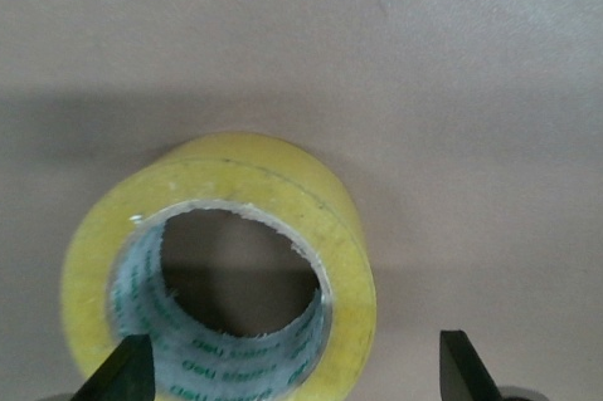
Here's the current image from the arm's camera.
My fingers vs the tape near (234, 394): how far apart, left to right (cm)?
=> Left by 2.4 cm
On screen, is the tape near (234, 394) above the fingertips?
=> No
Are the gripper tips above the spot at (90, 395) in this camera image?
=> Yes
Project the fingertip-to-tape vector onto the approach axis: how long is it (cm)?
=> 1.3 cm
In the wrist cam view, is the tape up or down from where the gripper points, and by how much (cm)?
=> Down by 2.7 cm
